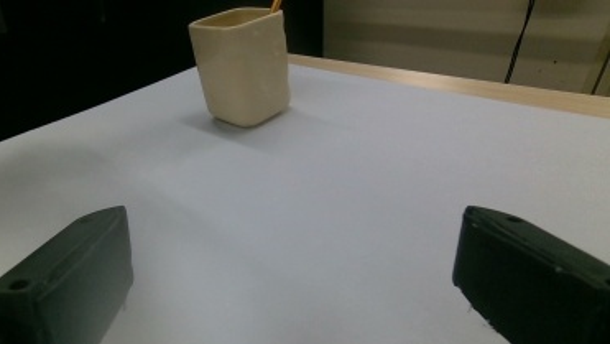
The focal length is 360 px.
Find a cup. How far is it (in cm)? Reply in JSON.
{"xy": [239, 37], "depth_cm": 34.3}
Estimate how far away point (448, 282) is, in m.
0.207
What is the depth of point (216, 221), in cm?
28.3
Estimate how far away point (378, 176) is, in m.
0.298
